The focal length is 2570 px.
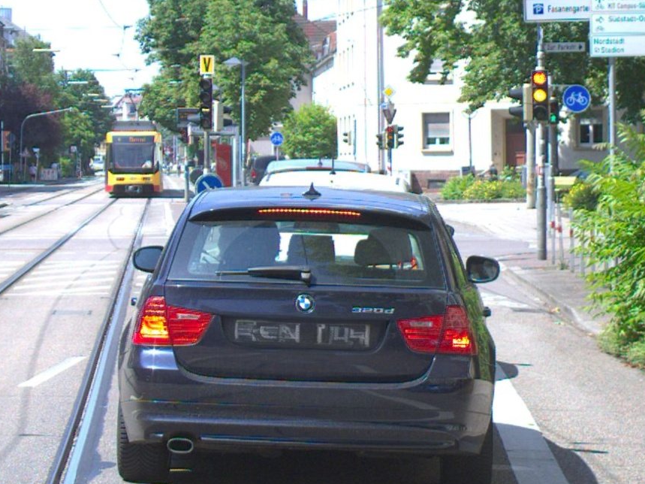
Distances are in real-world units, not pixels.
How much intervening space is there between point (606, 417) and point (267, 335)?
578 centimetres

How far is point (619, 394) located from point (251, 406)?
7925 millimetres

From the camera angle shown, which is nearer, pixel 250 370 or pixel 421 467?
pixel 250 370

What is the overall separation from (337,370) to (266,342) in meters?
0.35

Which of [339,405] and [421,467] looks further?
[421,467]

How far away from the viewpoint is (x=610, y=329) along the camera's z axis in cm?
2644

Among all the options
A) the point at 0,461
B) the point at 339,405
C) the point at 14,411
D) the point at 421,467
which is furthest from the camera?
the point at 14,411

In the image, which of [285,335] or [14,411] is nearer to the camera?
[285,335]

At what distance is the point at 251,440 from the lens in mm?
11218

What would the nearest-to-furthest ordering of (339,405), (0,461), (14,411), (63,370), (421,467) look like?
(339,405)
(421,467)
(0,461)
(14,411)
(63,370)

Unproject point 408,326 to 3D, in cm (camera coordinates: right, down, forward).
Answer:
(37, 37, 1132)

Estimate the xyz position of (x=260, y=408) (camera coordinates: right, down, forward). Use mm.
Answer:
(-271, 725, 11307)

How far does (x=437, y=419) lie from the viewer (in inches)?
440

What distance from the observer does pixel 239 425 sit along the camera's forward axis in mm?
11295

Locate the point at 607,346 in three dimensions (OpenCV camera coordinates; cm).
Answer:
(270, 98, 2442)

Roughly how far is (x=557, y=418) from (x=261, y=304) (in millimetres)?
5562

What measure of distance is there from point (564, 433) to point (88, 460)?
129 inches

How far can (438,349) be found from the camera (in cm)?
1132

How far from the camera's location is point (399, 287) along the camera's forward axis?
37.3ft

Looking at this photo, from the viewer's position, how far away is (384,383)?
1130 cm

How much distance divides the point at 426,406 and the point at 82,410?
5.27 metres

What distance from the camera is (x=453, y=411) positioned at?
1126 centimetres

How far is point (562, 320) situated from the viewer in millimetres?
28168
